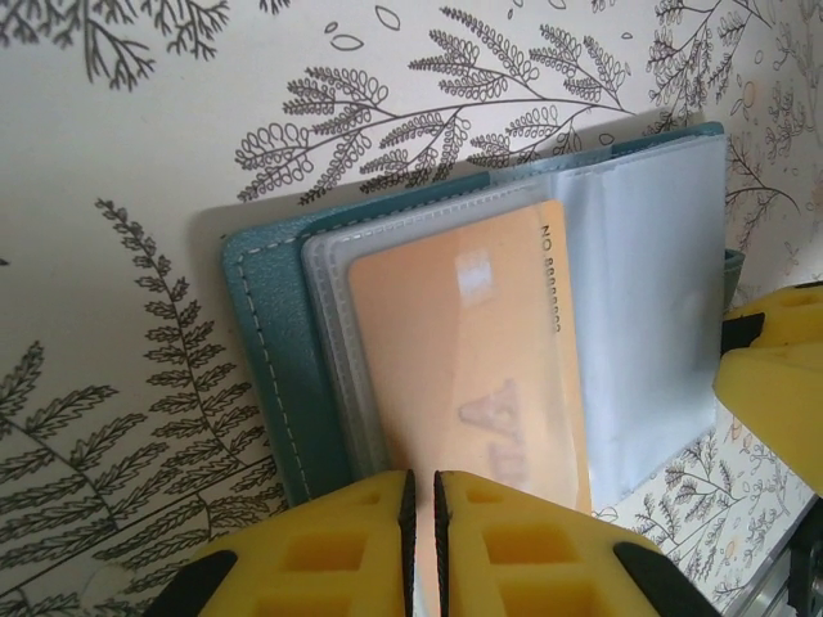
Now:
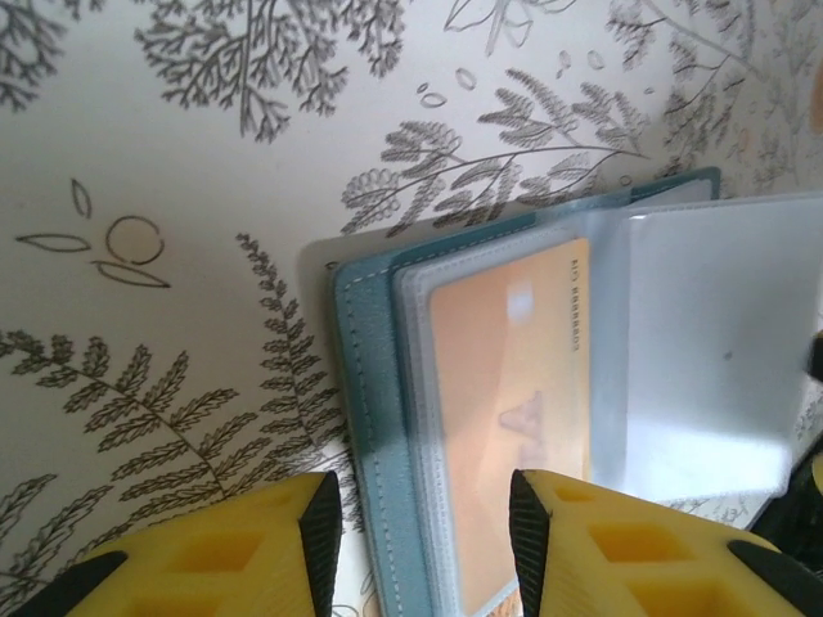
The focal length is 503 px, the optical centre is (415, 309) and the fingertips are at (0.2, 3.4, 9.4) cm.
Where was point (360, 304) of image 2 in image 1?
[260, 279]
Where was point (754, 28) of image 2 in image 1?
out of view
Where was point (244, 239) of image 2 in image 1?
[107, 207]
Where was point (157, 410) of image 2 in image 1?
[6, 413]
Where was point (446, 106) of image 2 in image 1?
[365, 49]
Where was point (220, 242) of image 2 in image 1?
[73, 210]
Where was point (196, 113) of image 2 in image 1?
[21, 52]
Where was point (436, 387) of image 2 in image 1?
[367, 376]
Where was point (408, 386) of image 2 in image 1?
[333, 376]
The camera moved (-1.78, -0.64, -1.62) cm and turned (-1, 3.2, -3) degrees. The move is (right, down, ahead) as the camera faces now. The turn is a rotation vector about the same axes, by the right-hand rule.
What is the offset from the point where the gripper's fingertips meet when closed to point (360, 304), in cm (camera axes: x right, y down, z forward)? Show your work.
In image 1: (260, 279)
Lens distortion: small
Corrected for the turn = (260, 279) rotated by (1, -3.2, 3) degrees = (231, 261)
Parallax in x = 231 - 360 = -129 px
Pixels from centre = 231 - 415 = -184 px
Depth = (focal length · move right - pixels from centre · move ahead) / parallax = (503 · (-1.78) - (-184) · (-1.62)) / (-129) = (-895.34 - 298.08) / (-129) = -1193.42 / (-129) = 9.3 cm
Right of the camera = (x - centre x) · depth / focal length = (360 - 415) · 9.3 / 503 = -1.0 cm
Down from the camera = (y - centre y) · depth / focal length = (304 - 309) · 9.3 / 503 = -0.1 cm
From the fingertips = (right, down, depth) - fingertips = (-1.0, -0.1, 9.3) - (0.2, 3.4, 9.4) = (-1.2, -3.5, -0.1) cm
Is that point where the fingertips would close? no
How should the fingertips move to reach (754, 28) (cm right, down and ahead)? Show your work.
In image 1: out of view, so can't triangulate
Depth by eye ≈ 18.5 cm
Right of the camera ≈ 12.6 cm
Down from the camera ≈ -10.5 cm
From the fingertips = (right, down, depth) - fingertips = (12.6, -10.5, 18.5) - (0.2, 3.4, 9.4) = (12.4, -13.9, 9.1) cm
Is that point where the fingertips would close? no
